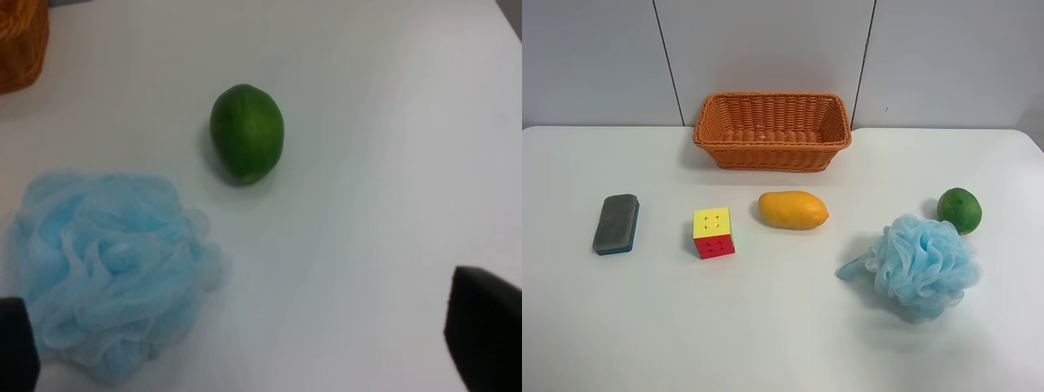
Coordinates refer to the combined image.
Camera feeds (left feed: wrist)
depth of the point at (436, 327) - 30.4 cm.
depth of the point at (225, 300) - 29.9 cm.
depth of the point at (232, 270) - 31.2 cm.
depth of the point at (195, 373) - 27.6 cm.
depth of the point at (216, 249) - 31.0 cm.
